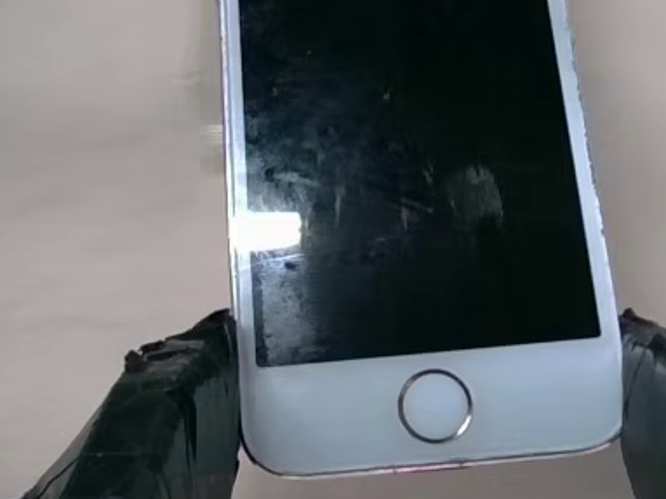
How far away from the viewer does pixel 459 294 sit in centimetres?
9.6

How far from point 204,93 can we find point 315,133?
3.7cm

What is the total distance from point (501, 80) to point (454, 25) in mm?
12

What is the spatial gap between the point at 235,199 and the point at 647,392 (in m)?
0.064

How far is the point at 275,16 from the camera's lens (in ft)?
0.363

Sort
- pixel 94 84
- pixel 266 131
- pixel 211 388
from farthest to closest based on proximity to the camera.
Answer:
pixel 94 84 > pixel 266 131 > pixel 211 388

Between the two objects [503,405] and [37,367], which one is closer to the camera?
[503,405]

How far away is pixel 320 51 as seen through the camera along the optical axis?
4.28 inches

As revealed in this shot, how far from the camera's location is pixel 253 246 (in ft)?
0.334

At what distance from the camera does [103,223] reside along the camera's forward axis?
0.125 metres

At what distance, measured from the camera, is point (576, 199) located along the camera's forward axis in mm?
99

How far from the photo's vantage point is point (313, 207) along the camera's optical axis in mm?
102

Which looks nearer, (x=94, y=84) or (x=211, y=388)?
(x=211, y=388)

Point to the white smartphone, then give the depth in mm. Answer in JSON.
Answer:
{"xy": [409, 138], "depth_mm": 104}

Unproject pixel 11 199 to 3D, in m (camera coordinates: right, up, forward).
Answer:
(-0.059, 0.009, 0.128)

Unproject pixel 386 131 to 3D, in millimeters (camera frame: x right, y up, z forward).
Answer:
(8, 18, 104)

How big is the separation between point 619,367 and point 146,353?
0.064 metres

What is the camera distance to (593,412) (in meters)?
0.091
